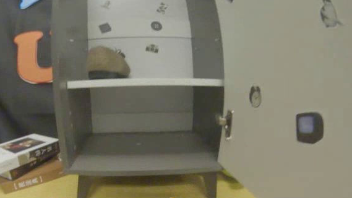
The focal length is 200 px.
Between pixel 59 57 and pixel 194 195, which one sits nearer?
pixel 59 57

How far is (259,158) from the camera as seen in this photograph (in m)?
0.297

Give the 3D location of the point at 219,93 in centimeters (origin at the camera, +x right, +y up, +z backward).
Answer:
(10.2, 1.6, -47.0)

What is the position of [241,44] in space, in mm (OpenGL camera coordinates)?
(128, 118, -355)

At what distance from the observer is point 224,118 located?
1.370 feet

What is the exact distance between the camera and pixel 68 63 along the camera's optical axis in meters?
0.390

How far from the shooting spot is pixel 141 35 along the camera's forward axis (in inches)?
25.07

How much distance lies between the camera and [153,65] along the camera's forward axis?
25.62 inches

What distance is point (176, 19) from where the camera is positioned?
66.0cm

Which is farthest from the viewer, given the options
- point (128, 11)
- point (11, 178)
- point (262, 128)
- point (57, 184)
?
point (128, 11)

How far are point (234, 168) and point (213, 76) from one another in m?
0.267

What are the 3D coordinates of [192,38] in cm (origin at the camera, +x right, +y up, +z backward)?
(6.8, 23.2, -66.3)

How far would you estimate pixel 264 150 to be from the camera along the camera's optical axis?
0.289 metres

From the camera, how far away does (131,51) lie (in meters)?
0.632

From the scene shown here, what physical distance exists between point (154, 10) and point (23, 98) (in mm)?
695

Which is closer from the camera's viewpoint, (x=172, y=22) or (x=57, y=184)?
(x=57, y=184)

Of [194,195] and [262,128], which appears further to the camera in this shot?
[194,195]

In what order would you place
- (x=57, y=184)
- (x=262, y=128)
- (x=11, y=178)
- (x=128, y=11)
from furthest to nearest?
1. (x=128, y=11)
2. (x=57, y=184)
3. (x=11, y=178)
4. (x=262, y=128)

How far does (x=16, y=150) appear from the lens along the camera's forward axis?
410mm

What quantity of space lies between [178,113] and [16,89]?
71.8 centimetres

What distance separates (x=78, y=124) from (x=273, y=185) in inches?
17.09

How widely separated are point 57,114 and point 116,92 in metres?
0.296

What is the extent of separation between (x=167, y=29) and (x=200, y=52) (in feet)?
0.491
